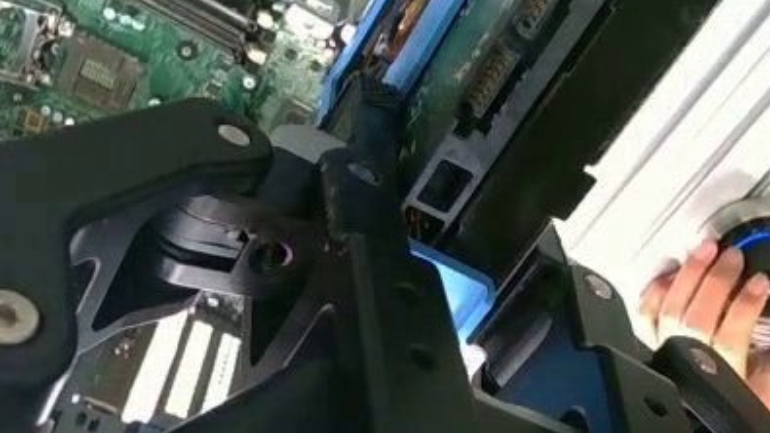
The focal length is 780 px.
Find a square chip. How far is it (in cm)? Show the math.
Position in the image: (102, 75)
Endpoints: (65, 59), (133, 89)
Apparent span = sqrt((133 - 65)^2 + (89 - 59)^2) = 74 px
Physical span: about 4.0 cm
Depth = focal length * physical span / apparent span = 780 * 4.0 / 74 = 42.2 cm
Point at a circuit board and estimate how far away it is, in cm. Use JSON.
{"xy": [470, 61], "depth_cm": 13.1}
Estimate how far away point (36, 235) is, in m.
0.079
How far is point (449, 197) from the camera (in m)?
0.132
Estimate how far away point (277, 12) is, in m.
0.419
